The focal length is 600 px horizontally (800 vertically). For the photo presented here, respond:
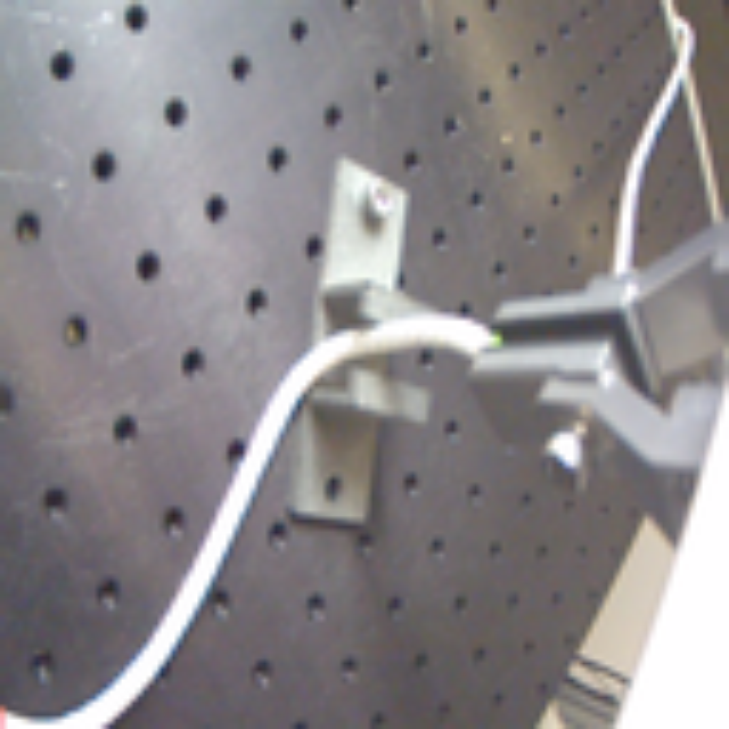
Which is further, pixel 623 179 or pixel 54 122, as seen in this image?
pixel 623 179

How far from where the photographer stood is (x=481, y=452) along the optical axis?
0.244m

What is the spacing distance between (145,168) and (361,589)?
0.129 m

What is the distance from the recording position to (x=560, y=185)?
275 mm

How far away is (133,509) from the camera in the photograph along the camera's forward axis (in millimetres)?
159

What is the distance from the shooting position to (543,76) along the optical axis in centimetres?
26.7

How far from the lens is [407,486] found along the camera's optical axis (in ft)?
0.742

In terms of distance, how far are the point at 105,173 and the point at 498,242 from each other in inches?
6.21

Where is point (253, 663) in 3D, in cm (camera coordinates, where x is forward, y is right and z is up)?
(18.3, -3.8, -7.2)

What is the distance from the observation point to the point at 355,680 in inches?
8.18

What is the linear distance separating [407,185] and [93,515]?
137 millimetres

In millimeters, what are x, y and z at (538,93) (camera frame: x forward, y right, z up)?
(264, 79, 98)

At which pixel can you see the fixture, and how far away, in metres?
[361,316], 0.174 metres

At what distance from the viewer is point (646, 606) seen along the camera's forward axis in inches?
48.88

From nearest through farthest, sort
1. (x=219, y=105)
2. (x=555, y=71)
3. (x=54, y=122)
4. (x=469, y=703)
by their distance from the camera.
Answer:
1. (x=54, y=122)
2. (x=219, y=105)
3. (x=469, y=703)
4. (x=555, y=71)

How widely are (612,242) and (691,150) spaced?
14.1 cm

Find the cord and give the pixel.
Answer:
(264, 441)

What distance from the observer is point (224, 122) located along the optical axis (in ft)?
0.567

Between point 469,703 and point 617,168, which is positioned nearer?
point 469,703
